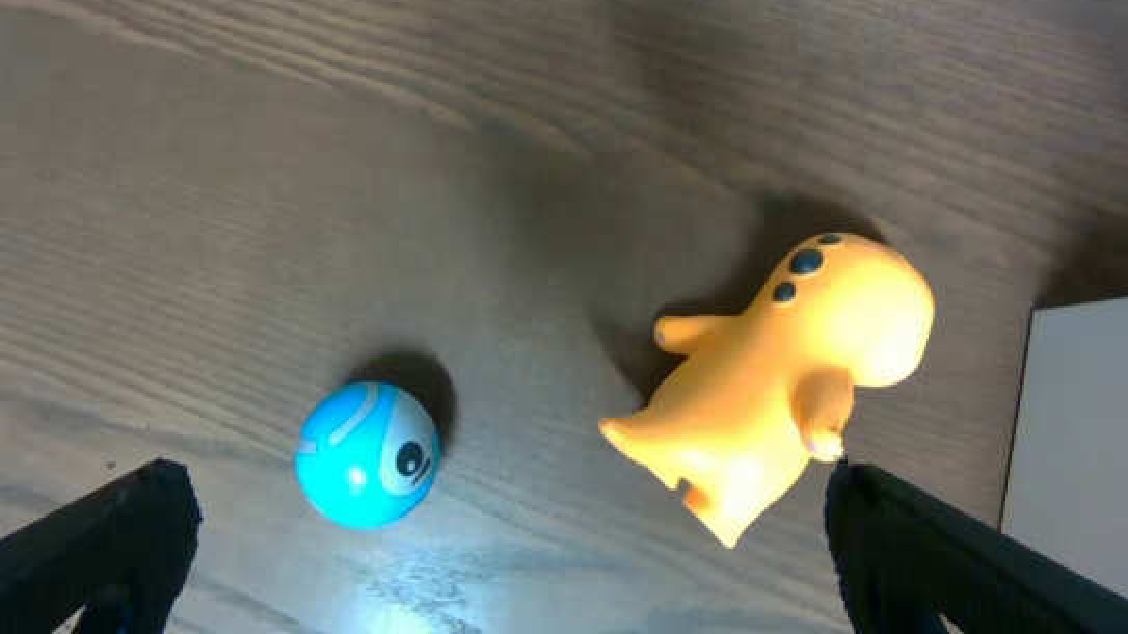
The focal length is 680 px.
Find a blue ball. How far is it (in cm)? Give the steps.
Position in the image: (370, 452)
Endpoints: (314, 508), (419, 403)
Size in the image = sqrt((419 - 314)**2 + (508 - 403)**2) = 148 px
Physical size ~ 5.7 cm
Distance = focal length * physical size / size in the image = 680 * 5.7 / 148 = 26.2 cm
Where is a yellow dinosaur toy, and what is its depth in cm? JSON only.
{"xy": [780, 381], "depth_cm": 25.7}
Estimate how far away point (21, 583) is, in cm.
6.4
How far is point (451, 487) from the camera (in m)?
0.313
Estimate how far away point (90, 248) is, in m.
0.341
